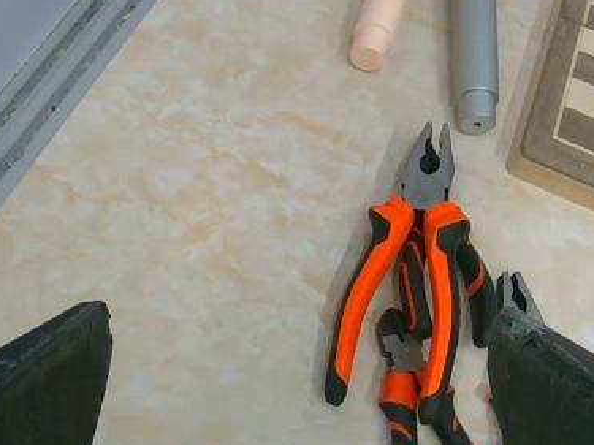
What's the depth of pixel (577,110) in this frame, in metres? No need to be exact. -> Looks like 0.49 metres.
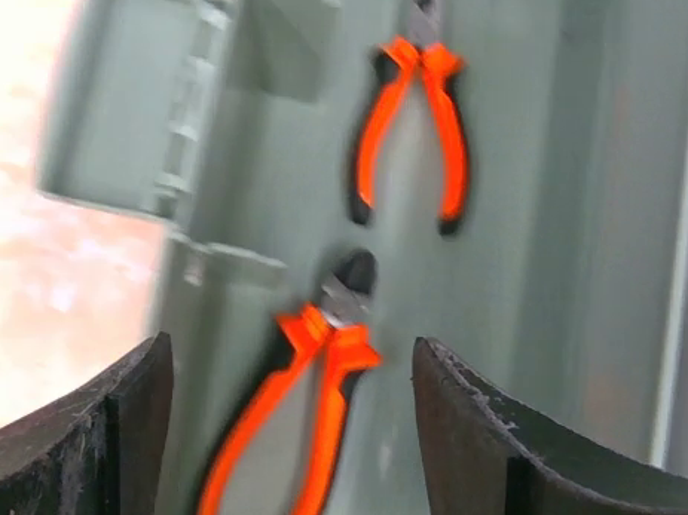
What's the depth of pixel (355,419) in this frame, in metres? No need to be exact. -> Looks like 0.32 metres.
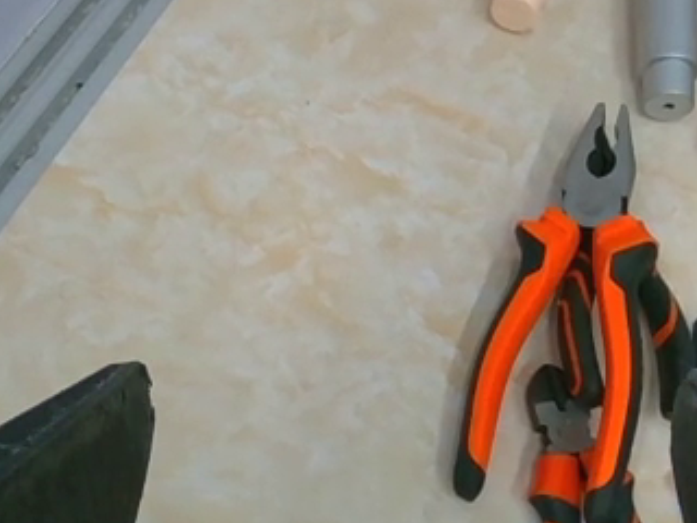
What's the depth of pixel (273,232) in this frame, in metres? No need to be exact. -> Looks like 0.43 metres.
